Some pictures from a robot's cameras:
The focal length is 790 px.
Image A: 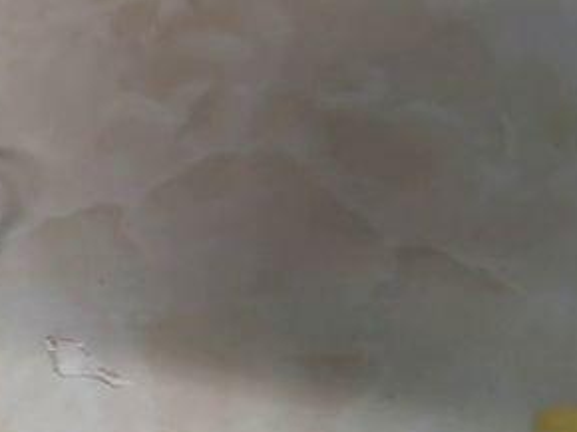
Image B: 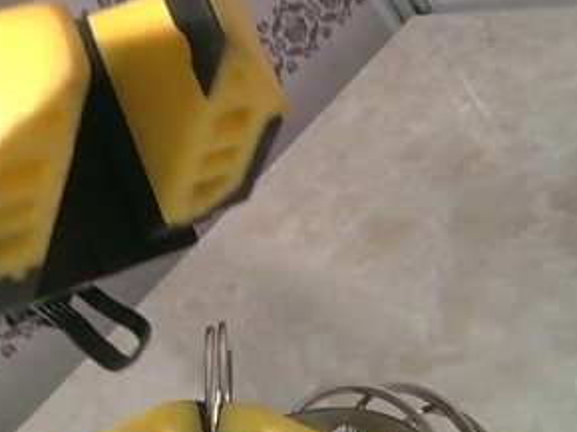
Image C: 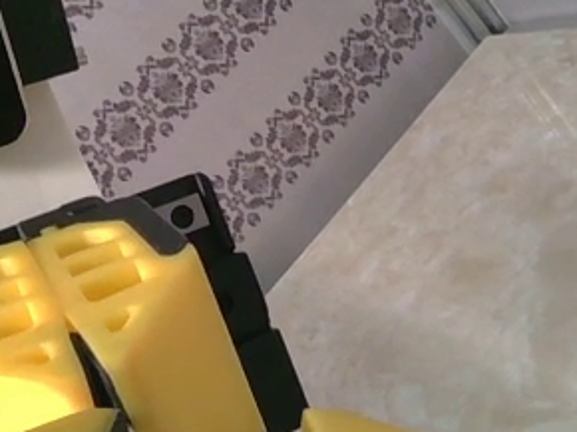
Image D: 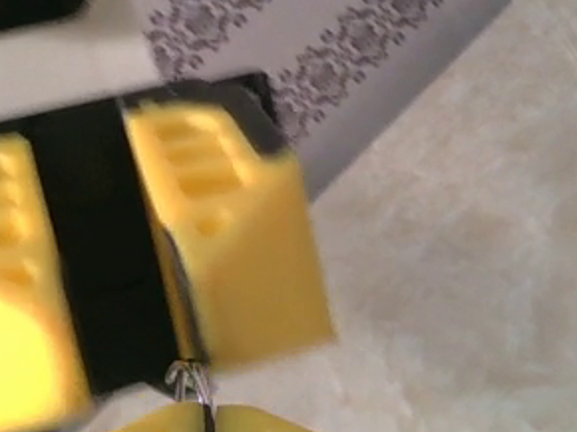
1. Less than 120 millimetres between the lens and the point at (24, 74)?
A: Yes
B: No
B
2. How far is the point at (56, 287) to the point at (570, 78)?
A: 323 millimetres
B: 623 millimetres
B
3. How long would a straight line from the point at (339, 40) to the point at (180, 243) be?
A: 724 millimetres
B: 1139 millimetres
A
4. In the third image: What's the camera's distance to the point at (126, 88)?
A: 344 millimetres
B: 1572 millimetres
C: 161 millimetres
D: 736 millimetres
D
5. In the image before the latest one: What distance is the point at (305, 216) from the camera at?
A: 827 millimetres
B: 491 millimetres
A
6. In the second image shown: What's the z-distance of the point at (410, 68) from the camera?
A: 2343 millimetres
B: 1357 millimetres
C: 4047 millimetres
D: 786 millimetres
D
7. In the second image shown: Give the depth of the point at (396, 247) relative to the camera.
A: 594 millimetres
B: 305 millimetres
A
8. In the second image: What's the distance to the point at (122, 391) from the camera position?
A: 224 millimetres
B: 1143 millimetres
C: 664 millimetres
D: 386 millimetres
C
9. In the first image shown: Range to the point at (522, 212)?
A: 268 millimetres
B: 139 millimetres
B
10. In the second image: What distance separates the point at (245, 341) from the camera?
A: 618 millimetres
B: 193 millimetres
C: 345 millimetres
A
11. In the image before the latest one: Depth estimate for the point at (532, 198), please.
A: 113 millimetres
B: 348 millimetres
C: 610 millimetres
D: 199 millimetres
C
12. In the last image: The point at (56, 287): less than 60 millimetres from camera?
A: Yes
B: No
B
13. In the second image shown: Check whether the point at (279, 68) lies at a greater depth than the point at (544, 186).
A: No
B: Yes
B
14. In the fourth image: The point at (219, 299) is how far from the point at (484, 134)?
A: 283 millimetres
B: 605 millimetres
B
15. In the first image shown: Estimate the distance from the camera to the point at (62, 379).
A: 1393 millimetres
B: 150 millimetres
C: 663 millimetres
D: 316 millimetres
B
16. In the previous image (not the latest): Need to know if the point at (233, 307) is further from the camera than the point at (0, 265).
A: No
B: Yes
B
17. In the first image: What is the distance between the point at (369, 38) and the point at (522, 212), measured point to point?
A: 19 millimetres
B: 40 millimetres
B
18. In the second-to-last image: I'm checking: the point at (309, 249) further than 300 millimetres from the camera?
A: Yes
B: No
A
